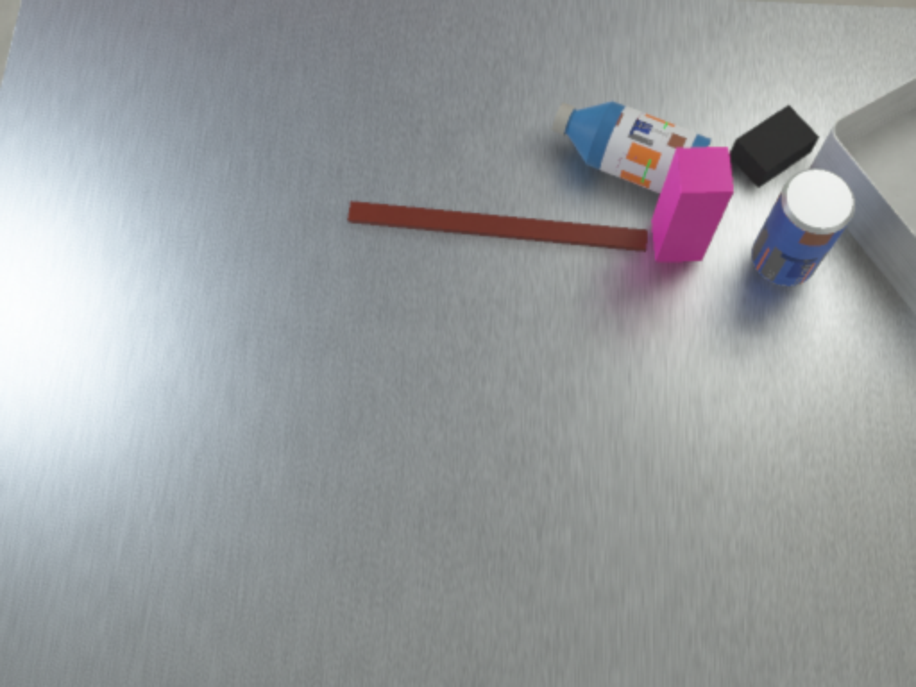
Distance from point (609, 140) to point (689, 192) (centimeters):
14 cm
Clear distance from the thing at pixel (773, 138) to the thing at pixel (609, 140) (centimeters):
3 cm
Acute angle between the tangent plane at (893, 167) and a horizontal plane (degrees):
0°
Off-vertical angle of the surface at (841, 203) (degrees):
88°
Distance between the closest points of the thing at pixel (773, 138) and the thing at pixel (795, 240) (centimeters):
5 cm
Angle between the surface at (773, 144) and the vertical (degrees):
90°
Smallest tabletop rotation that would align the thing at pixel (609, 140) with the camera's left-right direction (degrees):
25°
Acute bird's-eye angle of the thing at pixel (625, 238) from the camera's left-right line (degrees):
6°
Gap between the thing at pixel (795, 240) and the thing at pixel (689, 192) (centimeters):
5 cm
